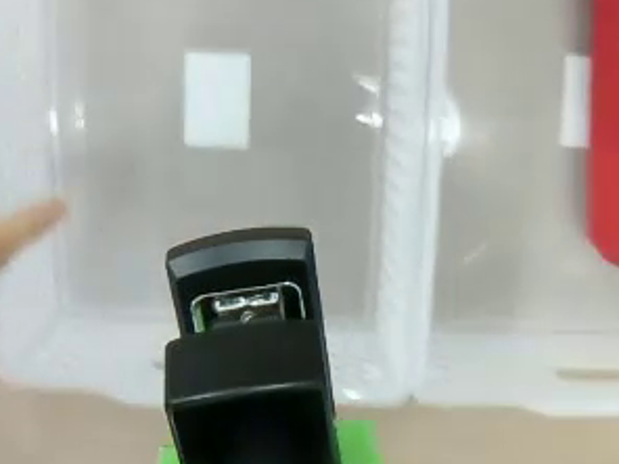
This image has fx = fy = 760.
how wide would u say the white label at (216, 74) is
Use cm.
3.5
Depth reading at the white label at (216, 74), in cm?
40.2
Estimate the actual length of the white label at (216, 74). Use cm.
5.2
